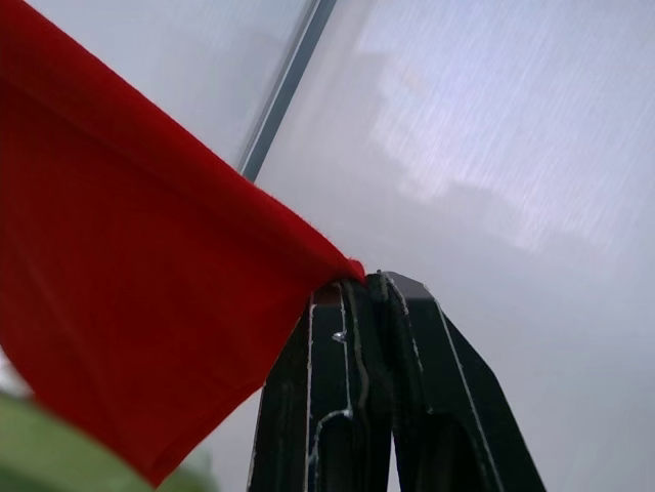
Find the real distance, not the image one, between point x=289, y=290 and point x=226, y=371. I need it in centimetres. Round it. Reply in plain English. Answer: Taking depth into account, point x=289, y=290 and point x=226, y=371 are 4 centimetres apart.
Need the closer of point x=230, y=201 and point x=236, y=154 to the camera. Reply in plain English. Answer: Between point x=236, y=154 and point x=230, y=201, the nearer to the camera turns out to be point x=230, y=201.
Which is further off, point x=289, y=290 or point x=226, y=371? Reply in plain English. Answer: Of the pair point x=289, y=290 and point x=226, y=371, the one farther out is point x=226, y=371.
